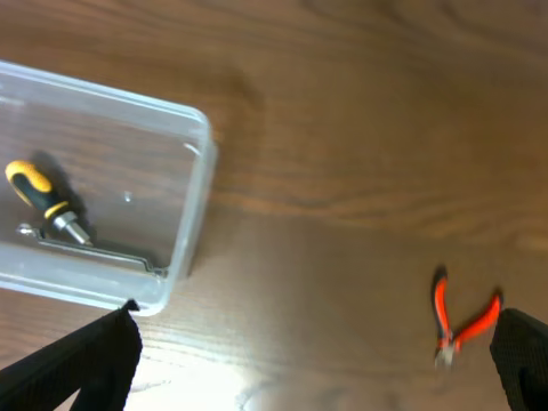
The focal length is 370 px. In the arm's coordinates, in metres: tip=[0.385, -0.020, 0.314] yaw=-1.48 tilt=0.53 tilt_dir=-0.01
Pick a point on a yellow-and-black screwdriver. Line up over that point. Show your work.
Yellow-and-black screwdriver: at (33, 187)
Where the gripper would land: (296, 261)
Offset right in the image ≈ -0.269 m
Offset up in the image ≈ 0.076 m
Image right, in the arm's axes = (cos(yaw), sin(yaw)) = (cos(-1.48), sin(-1.48)) = (0.091, -0.996)
Image up, in the arm's axes = (-sin(yaw), cos(yaw)) = (0.996, 0.091)
Move = offset right × image right + offset up × image up = -0.269 × (0.091, -0.996) + 0.076 × (0.996, 0.091) = (0.051, 0.275) m
New position = tip + move = (0.385, -0.020) + (0.051, 0.275) = (0.436, 0.255) m
Length of the move = √(0.051² + 0.275²) = 0.280 m
Lined up before moving (within 0.02 m)? 0.280 ≥ 0.02, so no
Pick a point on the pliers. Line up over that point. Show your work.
Pliers: at (449, 343)
Where the gripper would land: (296, 261)
Offset right in the image ≈ 0.174 m
Offset up in the image ≈ -0.092 m
Image right, in the arm's axes = (cos(yaw), sin(yaw)) = (cos(-1.48), sin(-1.48)) = (0.091, -0.996)
Image up, in the arm's axes = (-sin(yaw), cos(yaw)) = (0.996, 0.091)
Move = offset right × image right + offset up × image up = 0.174 × (0.091, -0.996) + (-0.092) × (0.996, 0.091) = (-0.076, -0.182) m
New position = tip + move = (0.385, -0.020) + (-0.076, -0.182) = (0.309, -0.202) m
Length of the move = √((-0.076)² + (-0.182)²) = 0.197 m
Lined up before moving (within 0.02 m)? 0.197 ≥ 0.02, so no
